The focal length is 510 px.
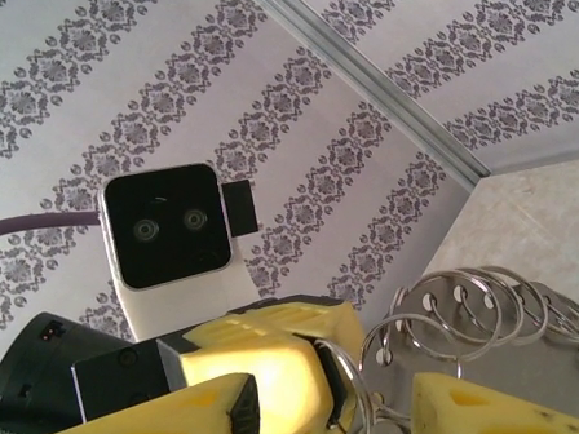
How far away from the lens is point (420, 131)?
0.851 meters

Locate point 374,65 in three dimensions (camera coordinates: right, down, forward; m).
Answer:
(0.138, -0.248, 0.815)

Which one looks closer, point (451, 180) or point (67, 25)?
point (67, 25)

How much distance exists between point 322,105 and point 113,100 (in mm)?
315

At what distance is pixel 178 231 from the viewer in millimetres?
193

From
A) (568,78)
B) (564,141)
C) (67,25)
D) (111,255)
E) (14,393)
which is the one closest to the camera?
(111,255)

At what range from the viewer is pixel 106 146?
2.405 ft

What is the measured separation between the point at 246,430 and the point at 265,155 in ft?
2.369

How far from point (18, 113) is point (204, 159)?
251 mm

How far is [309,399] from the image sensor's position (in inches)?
4.34

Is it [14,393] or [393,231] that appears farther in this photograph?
[393,231]

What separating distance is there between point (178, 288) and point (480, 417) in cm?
13.9

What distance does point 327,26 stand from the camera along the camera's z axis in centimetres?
80.1

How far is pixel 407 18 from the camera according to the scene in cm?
67.5

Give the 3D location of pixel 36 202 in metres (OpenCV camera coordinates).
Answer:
(-0.338, -0.020, 0.707)

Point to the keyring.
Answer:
(526, 323)

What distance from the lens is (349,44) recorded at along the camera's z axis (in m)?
0.808

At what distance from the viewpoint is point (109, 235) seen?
0.184 m
